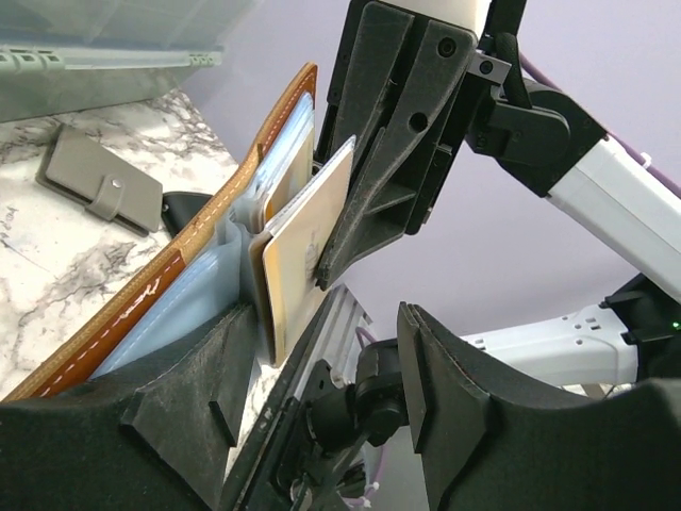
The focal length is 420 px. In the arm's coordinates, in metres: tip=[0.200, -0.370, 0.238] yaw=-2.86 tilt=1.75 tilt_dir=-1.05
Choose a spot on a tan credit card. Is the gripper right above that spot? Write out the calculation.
Tan credit card: pixel (303, 240)
Where the gripper would land: (282, 339)
Error right in the picture ≈ -0.025 m (measured in the arm's xy plane; from this camera angle, the point appears right of the landing spot)
Error up in the picture ≈ 0.006 m
Picture right, in the arm's axes = (cos(yaw), sin(yaw)) = (cos(-2.86), sin(-2.86)) = (-0.961, -0.278)
Picture up, in the arm's axes = (-sin(yaw), cos(yaw)) = (0.278, -0.961)
Move = error right × picture right + error up × picture up = -0.025 × (-0.961, -0.278) + 0.006 × (0.278, -0.961) = (0.026, 0.001) m
Target = tip + move = (0.200, -0.370) + (0.026, 0.001) = (0.226, -0.369) m
Length of the move = √(0.026² + 0.001²) = 0.026 m
Lined up (within 0.02 m)? 0.026 ≥ 0.02, so no
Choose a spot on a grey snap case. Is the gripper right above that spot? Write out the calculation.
Grey snap case: pixel (101, 192)
Where the gripper would land: (282, 339)
Error right in the picture ≈ -0.085 m
Error up in the picture ≈ 0.224 m
Picture right, in the arm's axes = (cos(yaw), sin(yaw)) = (cos(-2.86), sin(-2.86)) = (-0.961, -0.278)
Picture up, in the arm's axes = (-sin(yaw), cos(yaw)) = (0.278, -0.961)
Move = error right × picture right + error up × picture up = -0.085 × (-0.961, -0.278) + 0.224 × (0.278, -0.961) = (0.144, -0.192) m
Target = tip + move = (0.200, -0.370) + (0.144, -0.192) = (0.344, -0.562) m
Length of the move = √(0.144² + (-0.192)²) = 0.240 m
Lined up (within 0.02 m)? 0.240 ≥ 0.02, so no
